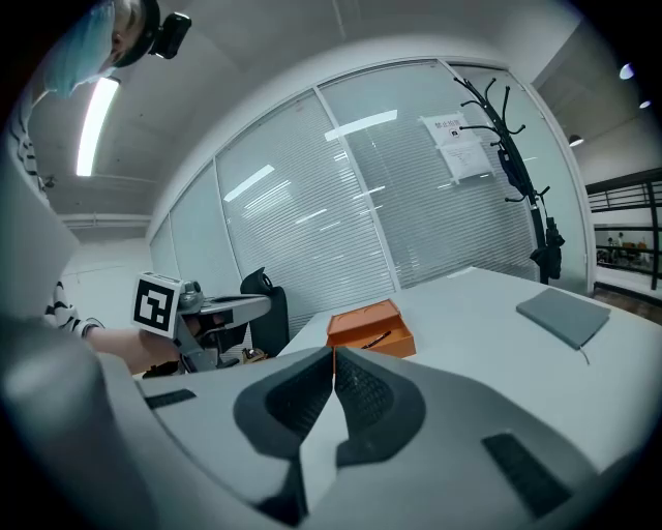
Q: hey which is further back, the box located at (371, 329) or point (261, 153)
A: point (261, 153)
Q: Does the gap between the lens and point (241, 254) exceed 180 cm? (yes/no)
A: No.
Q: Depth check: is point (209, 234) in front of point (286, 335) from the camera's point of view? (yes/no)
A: No.
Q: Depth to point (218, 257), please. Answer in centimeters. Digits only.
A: 121.3
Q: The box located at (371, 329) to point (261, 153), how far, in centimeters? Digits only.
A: 137.0
